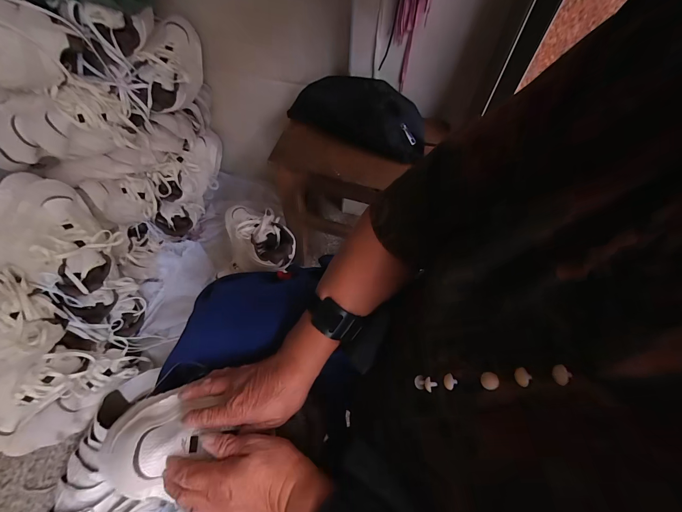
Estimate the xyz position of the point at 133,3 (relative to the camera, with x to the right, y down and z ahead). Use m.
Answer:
(-0.355, -0.433, 0.538)

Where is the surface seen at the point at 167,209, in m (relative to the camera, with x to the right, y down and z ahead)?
(-0.463, -0.125, 0.839)

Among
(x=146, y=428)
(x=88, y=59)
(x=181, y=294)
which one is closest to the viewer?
(x=146, y=428)

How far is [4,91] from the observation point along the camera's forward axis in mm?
531

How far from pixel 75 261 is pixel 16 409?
274 millimetres

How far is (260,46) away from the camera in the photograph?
810 mm

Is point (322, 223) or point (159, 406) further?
point (322, 223)

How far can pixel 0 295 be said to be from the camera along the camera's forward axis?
0.515 m

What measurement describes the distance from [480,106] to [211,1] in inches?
23.66

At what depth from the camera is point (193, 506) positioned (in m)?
0.307

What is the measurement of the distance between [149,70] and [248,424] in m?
0.704

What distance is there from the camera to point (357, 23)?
0.546 m

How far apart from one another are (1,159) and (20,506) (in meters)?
0.705

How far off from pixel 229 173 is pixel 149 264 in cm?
41.1

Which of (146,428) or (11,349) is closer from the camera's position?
(146,428)

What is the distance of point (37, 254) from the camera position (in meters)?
0.554

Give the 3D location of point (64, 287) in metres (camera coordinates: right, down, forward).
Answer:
(-0.530, 0.061, 0.603)

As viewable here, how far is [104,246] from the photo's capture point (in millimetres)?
627

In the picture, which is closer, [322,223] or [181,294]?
[322,223]

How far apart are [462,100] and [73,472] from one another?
40.62 inches

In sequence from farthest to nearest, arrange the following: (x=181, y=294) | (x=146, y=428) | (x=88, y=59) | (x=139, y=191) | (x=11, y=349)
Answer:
(x=181, y=294) → (x=139, y=191) → (x=88, y=59) → (x=11, y=349) → (x=146, y=428)

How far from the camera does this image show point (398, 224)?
0.315 metres

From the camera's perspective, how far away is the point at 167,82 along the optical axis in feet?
2.161
